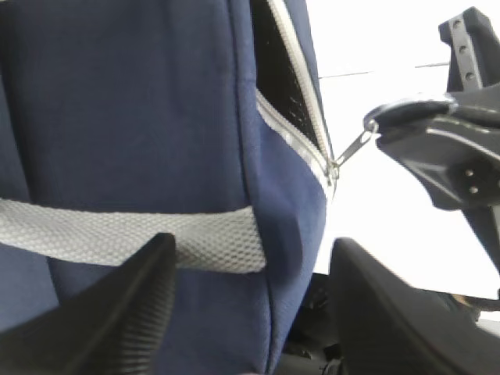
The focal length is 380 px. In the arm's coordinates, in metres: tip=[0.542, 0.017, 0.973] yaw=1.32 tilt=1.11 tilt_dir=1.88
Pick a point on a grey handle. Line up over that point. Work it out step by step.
Grey handle: at (118, 235)
Going straight down, the gripper lands at: (214, 283)
Offset right in the picture: about -0.020 m
Offset up in the picture: about 0.015 m
Picture right, in the arm's axes = (cos(yaw), sin(yaw)) = (cos(1.32), sin(1.32)) = (0.248, 0.969)
Picture up, in the arm's axes = (-sin(yaw), cos(yaw)) = (-0.969, 0.248)
Move = offset right * picture right + offset up * picture up = -0.020 * (0.248, 0.969) + 0.015 * (-0.969, 0.248) = (-0.019, -0.016) m
Target = tip + move = (0.542, 0.017) + (-0.019, -0.016) = (0.523, 0.001) m
Distance to move = sqrt((-0.019)^2 + (-0.016)^2) = 0.025 m
Lined up before moving (within 0.02 m)? 0.025 >= 0.02, so no
